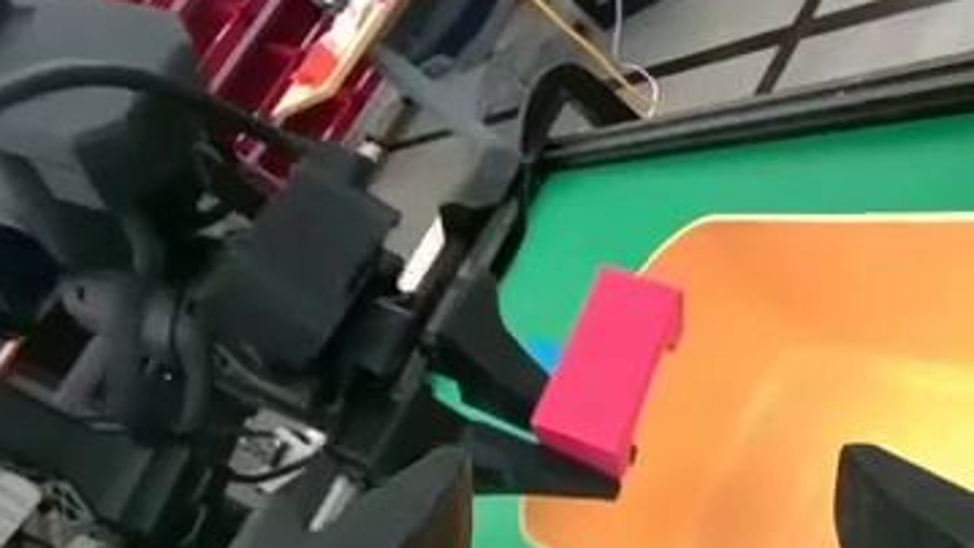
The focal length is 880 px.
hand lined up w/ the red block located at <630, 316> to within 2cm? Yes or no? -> no
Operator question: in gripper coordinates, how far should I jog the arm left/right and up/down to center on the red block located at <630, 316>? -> 1.1cm right, 4.2cm down
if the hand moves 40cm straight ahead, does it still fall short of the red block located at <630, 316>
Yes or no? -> no
